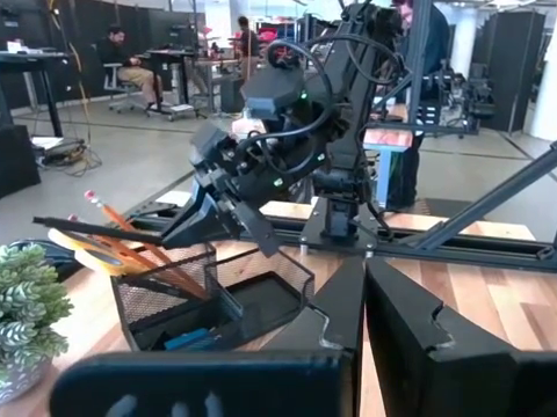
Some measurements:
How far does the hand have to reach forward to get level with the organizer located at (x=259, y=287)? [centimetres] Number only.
35.9
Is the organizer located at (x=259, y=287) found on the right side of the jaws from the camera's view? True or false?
false
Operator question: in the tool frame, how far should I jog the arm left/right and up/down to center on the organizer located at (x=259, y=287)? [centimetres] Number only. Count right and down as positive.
[-11.8, 22.3]
